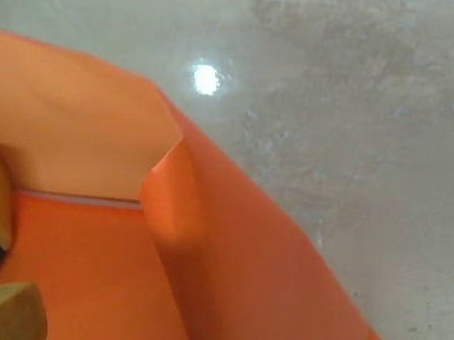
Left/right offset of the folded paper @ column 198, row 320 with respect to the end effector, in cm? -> Left: 1.6 centimetres.
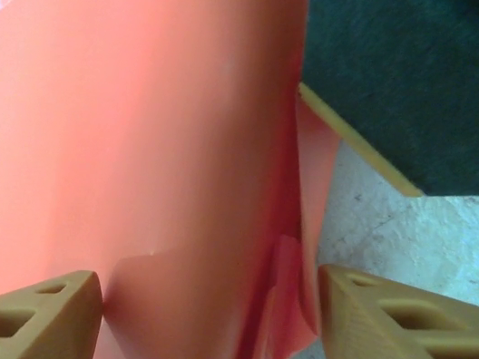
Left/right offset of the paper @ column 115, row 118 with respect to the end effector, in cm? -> Left: 3.0 centimetres.
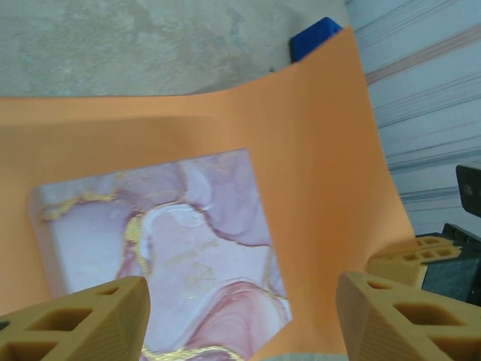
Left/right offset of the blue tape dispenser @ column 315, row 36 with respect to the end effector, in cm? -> Right: 10.7 centimetres.
